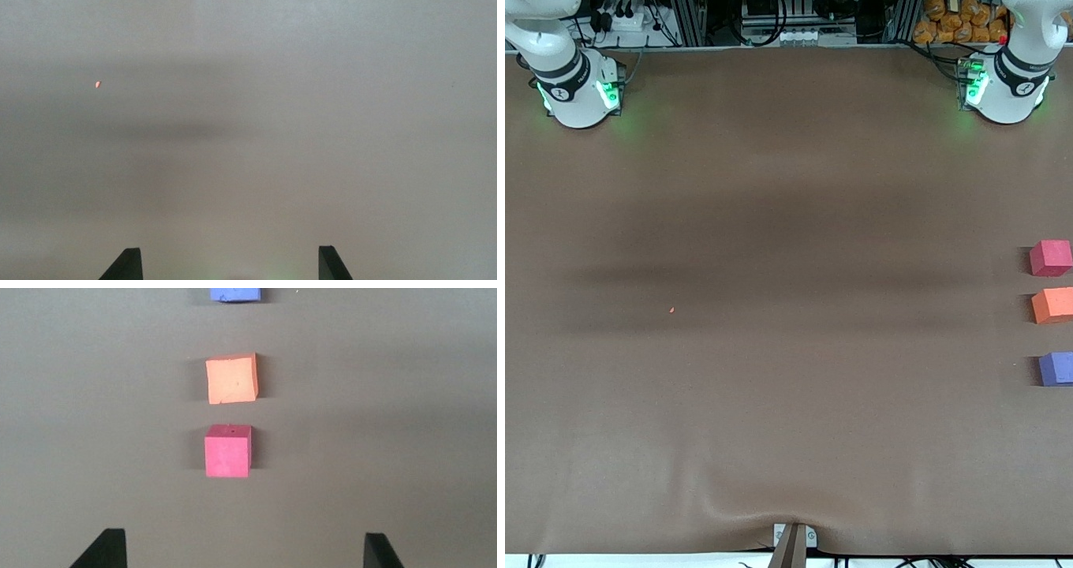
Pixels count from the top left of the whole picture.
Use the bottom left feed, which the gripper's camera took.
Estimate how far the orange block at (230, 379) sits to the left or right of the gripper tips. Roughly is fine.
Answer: Left by 4 centimetres
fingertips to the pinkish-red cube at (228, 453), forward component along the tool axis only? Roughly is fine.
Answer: 40 centimetres
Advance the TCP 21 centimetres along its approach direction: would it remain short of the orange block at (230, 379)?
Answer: Yes
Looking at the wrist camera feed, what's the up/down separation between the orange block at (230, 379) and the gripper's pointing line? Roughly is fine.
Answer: Up by 6 centimetres
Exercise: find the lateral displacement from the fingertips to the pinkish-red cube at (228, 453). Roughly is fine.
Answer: Left by 5 centimetres
